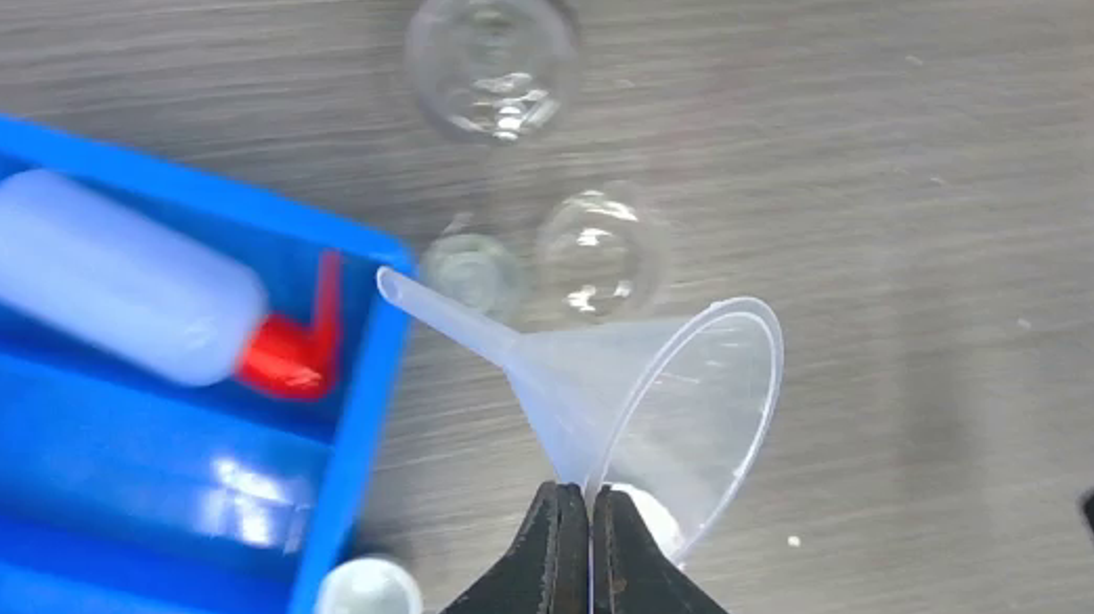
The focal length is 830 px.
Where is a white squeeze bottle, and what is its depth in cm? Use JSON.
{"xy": [66, 256], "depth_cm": 33.4}
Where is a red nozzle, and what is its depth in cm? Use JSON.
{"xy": [290, 361], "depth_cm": 35.9}
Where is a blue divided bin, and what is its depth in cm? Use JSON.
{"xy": [116, 503], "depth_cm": 39.4}
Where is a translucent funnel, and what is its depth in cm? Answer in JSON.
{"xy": [675, 434], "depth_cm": 17.7}
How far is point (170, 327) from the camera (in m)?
0.34
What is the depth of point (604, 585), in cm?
9.8
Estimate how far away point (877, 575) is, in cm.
44.9
